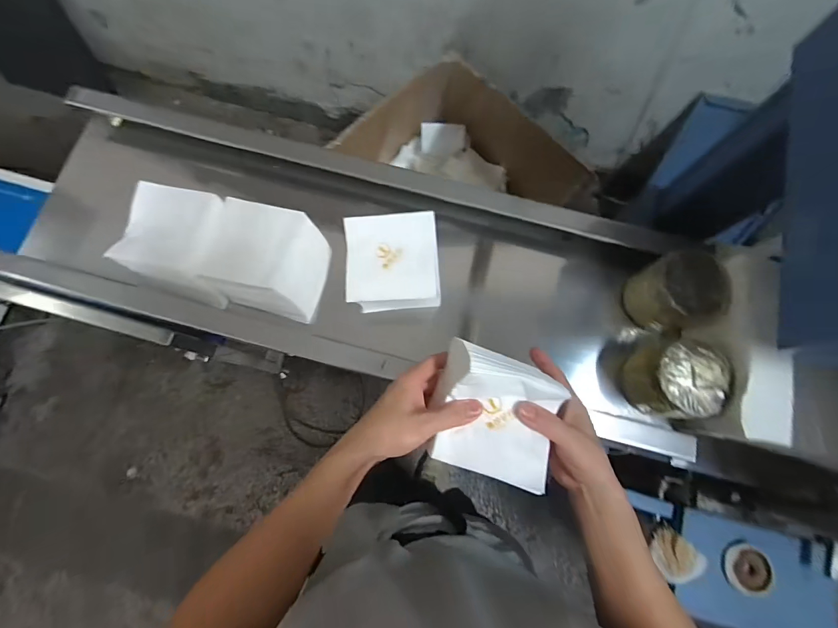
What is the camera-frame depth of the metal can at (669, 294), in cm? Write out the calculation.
Edges: (621, 290), (730, 290)
Physical size parallel to the image plane ≈ 15.3 cm
Size in pixels = 730 - 621 = 109 px
Focal length ≈ 400 px
Depth = focal length * physical size / size in pixels = 400 * 15.3 / 109 = 56.1 cm
